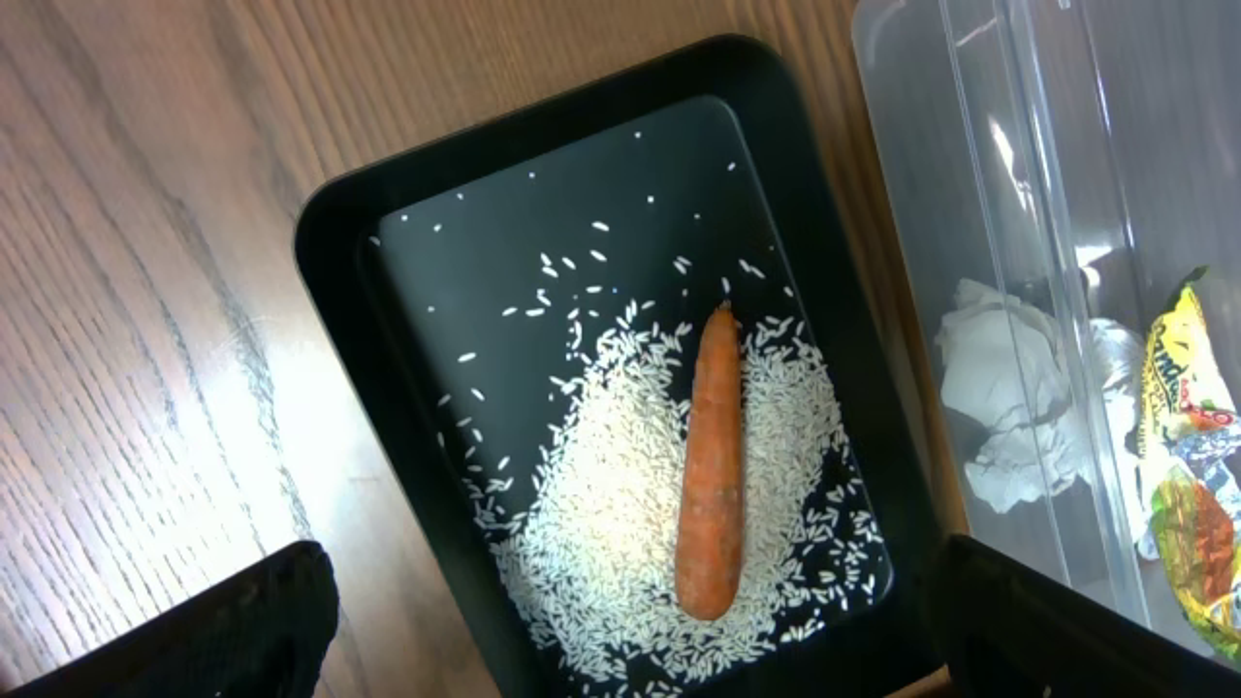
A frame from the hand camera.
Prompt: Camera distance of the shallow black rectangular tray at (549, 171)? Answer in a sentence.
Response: The depth of the shallow black rectangular tray at (549, 171) is 10.1 inches.

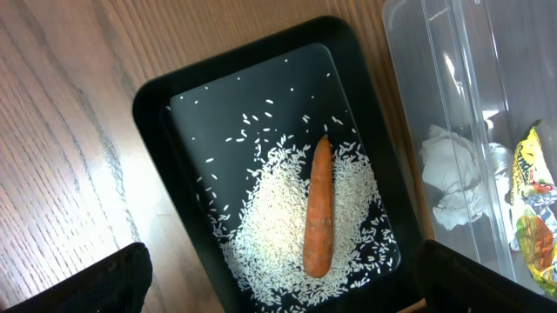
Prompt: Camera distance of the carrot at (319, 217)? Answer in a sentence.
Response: The depth of the carrot at (319, 217) is 10.1 inches.

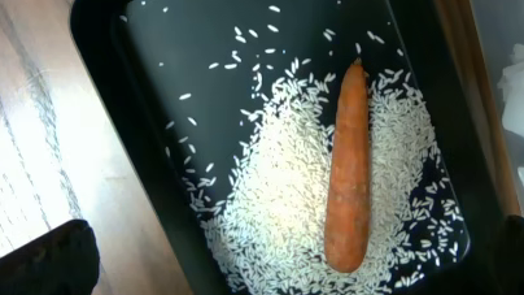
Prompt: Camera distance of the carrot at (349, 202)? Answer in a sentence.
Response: The depth of the carrot at (349, 202) is 10.1 inches.

